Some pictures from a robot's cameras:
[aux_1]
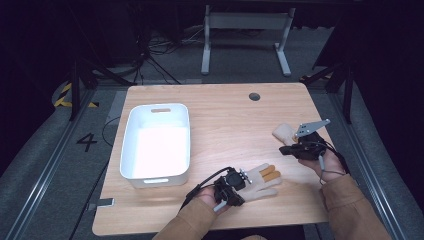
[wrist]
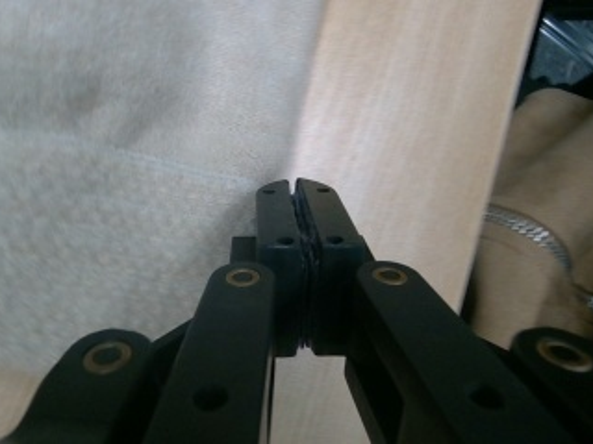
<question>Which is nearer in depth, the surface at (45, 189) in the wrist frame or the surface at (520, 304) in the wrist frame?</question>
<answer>the surface at (45, 189) in the wrist frame</answer>
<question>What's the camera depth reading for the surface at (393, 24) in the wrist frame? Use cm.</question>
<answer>~13.2 cm</answer>
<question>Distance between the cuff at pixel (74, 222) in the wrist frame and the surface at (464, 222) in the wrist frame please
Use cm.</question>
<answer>~11.6 cm</answer>
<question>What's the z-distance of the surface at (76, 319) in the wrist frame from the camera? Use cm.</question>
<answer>~9.0 cm</answer>
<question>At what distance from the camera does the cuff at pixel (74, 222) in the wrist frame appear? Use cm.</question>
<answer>~9.3 cm</answer>
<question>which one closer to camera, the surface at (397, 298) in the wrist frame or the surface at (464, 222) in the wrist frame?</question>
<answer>the surface at (397, 298) in the wrist frame</answer>
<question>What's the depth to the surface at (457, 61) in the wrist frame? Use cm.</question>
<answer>~14.1 cm</answer>
